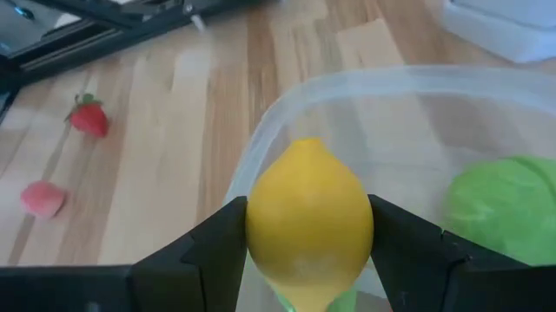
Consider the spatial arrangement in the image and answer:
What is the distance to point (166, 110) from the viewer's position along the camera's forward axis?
28.3 centimetres

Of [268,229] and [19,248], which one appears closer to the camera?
[268,229]

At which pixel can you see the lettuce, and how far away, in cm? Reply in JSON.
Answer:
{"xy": [503, 204], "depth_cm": 11.4}

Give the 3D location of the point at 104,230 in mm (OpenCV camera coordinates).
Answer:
(-146, 61, 233)

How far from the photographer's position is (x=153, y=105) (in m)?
0.294

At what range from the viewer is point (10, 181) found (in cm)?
30.8

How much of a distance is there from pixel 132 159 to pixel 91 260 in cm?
9.1

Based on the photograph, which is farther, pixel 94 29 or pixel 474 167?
pixel 94 29

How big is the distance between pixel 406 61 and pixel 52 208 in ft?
1.095

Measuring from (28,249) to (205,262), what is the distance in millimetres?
288

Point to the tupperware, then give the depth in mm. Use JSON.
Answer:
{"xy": [287, 113], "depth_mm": 170}

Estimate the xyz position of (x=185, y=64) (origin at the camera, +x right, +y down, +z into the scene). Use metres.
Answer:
(-0.105, -0.104, 0.312)

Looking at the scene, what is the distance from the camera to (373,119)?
8.03 inches

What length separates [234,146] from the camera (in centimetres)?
23.3

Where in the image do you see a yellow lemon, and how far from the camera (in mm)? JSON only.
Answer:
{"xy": [310, 222], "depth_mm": 79}

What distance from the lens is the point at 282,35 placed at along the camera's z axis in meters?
0.283

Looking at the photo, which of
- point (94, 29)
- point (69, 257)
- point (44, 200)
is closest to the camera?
point (69, 257)

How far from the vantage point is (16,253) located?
25.1 cm

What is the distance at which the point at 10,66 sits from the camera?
397mm

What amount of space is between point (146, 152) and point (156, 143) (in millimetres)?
12
